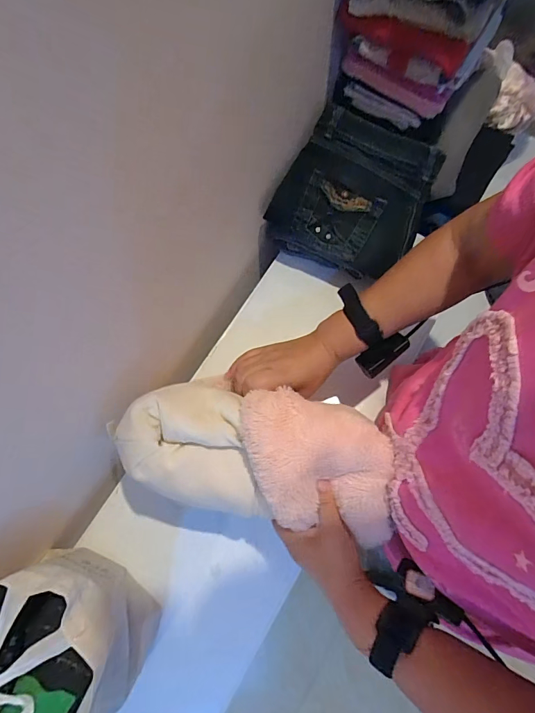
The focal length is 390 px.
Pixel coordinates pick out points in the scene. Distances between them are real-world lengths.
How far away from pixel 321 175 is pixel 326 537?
0.52 meters

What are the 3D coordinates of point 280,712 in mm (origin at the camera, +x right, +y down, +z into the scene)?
(39, 1037, 1145)

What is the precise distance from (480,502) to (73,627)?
40.1cm

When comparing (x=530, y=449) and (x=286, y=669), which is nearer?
(x=530, y=449)

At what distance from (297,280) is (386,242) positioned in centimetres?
16.8

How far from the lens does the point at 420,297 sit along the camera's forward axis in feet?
1.50

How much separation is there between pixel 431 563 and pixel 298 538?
0.14 meters

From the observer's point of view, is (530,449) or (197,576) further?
(197,576)

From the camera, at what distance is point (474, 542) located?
299mm

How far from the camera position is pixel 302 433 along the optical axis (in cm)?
42.6

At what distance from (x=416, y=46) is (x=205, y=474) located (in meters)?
0.60

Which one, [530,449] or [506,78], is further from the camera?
[506,78]

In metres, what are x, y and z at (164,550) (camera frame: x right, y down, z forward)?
(-0.157, 0.295, 0.595)

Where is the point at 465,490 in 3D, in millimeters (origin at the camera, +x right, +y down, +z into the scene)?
(161, 109, 318)

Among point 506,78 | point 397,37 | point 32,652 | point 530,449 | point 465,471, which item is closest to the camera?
point 530,449

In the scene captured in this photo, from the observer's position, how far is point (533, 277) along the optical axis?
0.26 meters

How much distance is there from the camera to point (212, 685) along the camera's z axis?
0.55 meters

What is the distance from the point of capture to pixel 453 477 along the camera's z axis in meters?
0.33

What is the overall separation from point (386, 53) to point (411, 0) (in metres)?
0.08

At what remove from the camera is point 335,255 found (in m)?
0.64

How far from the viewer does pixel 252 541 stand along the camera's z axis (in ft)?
1.96

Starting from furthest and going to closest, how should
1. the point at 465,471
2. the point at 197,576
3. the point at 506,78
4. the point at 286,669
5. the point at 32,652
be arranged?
the point at 286,669 > the point at 506,78 > the point at 197,576 > the point at 32,652 > the point at 465,471

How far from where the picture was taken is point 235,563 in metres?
0.59
